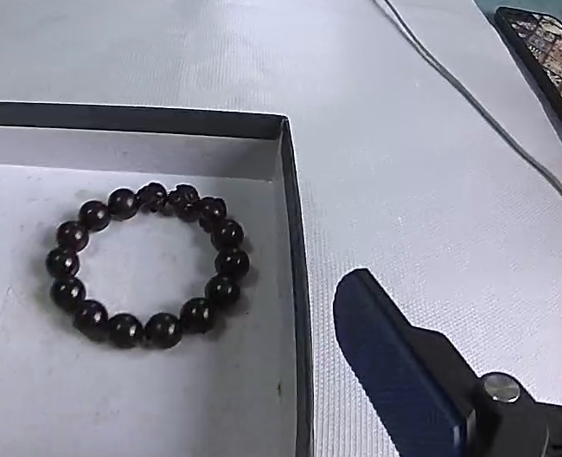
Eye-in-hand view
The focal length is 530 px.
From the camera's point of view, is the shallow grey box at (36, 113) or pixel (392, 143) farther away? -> Pixel (392, 143)
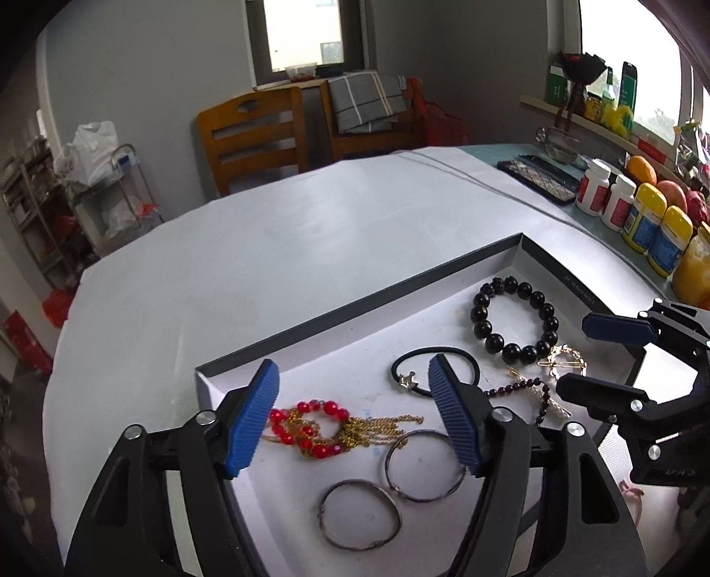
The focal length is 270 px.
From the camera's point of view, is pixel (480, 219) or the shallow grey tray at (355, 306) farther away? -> Pixel (480, 219)
